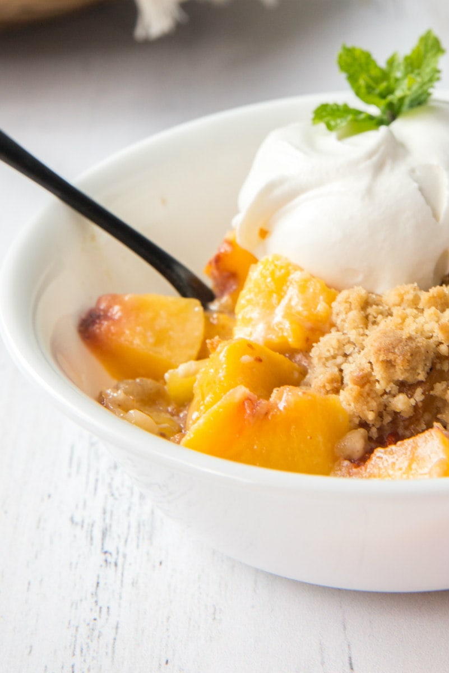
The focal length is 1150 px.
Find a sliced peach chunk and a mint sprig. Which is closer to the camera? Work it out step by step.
Sliced peach chunk: at (273, 430), depth: about 25.7 cm
Mint sprig: at (382, 85), depth: about 32.6 cm
Depths: 25.7 < 32.6
Answer: sliced peach chunk
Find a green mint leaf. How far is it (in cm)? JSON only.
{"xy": [343, 116], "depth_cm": 32.4}
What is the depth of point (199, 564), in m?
0.280
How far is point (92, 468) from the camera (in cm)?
31.4
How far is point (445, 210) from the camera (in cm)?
30.0
